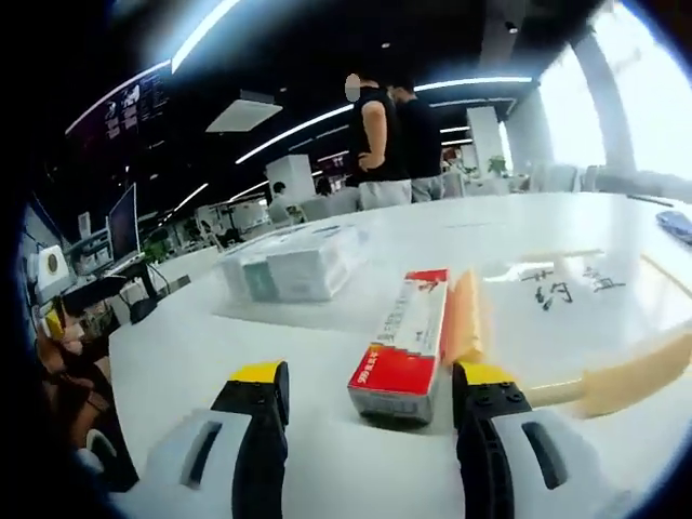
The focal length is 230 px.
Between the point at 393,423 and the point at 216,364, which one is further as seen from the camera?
the point at 216,364

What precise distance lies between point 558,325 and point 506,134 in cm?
710.7

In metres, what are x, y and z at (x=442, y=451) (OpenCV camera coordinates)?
(0.035, 0.090, 0.078)

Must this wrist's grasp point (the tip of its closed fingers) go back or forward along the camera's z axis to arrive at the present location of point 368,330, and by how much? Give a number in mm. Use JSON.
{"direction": "forward", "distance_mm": 65}

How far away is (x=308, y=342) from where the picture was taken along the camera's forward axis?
0.626 ft

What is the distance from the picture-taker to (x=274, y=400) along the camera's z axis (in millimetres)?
70

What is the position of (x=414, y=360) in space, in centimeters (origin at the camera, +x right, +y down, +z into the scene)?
(2.4, 5.2, 11.3)

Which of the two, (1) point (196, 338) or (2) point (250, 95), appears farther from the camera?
(2) point (250, 95)

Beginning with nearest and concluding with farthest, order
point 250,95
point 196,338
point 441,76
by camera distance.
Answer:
point 196,338 < point 250,95 < point 441,76

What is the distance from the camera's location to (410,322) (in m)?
0.147

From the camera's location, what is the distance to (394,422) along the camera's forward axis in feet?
0.335

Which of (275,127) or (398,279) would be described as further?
(275,127)

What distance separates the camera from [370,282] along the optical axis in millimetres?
290

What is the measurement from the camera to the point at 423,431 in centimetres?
9.2

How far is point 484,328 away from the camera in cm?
13.3

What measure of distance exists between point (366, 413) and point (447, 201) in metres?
0.986

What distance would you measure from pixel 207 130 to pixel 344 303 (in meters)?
3.782

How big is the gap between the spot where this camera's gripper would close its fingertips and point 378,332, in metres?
0.019

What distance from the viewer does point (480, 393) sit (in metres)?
0.070

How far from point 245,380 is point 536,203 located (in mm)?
848

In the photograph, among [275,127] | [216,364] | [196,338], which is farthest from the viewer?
[275,127]

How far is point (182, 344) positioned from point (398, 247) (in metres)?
0.389

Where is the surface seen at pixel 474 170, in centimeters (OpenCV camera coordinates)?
(279.3, -248.9, 527.4)

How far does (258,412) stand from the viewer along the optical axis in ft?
0.199

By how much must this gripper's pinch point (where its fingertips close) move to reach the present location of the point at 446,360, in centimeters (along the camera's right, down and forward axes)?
(3.7, 0.5, 0.1)

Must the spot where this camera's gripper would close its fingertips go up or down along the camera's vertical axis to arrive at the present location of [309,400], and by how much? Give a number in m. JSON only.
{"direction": "down", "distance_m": 0.034}

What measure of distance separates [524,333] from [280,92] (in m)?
3.736
